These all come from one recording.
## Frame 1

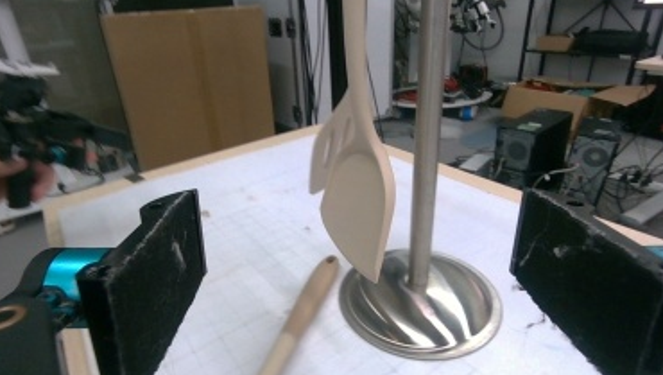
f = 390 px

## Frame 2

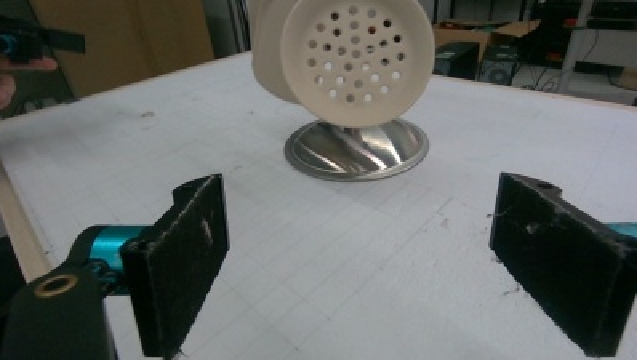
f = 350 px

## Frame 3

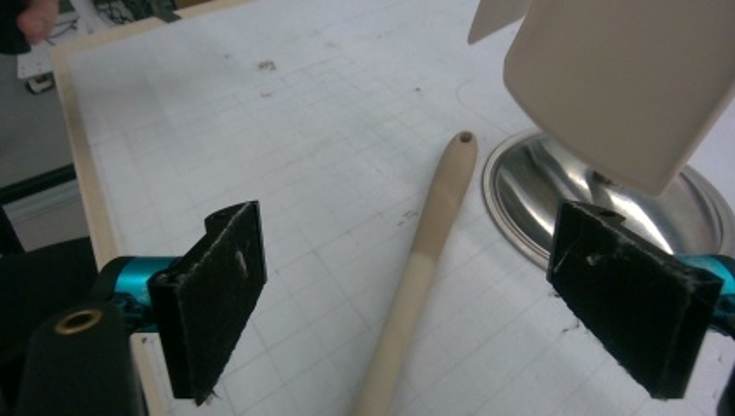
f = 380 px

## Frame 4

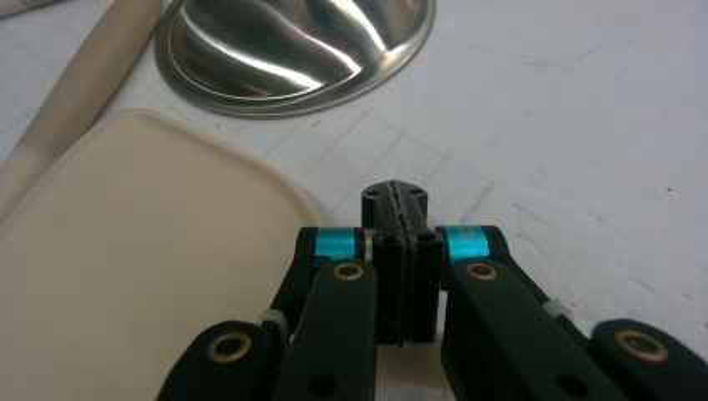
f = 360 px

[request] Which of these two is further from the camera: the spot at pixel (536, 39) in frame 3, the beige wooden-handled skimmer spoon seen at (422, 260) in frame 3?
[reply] beige wooden-handled skimmer spoon seen at (422, 260) in frame 3
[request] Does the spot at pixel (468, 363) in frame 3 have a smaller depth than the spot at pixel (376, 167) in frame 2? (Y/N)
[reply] Y
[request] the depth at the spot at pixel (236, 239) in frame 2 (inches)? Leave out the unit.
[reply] 10.1
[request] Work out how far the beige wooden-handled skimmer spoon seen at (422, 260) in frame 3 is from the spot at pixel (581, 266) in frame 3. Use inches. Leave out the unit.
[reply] 4.5
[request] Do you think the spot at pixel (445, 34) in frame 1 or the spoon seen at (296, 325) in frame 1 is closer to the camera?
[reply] spot at pixel (445, 34) in frame 1
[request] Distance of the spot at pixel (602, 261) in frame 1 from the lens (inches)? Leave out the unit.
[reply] 2.8
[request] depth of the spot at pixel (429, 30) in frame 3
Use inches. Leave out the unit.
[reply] 16.3
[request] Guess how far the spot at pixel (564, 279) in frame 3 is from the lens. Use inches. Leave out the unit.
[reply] 3.6
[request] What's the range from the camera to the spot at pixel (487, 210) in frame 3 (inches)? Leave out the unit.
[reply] 9.4
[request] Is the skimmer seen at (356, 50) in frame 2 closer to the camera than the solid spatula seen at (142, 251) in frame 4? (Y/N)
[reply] N
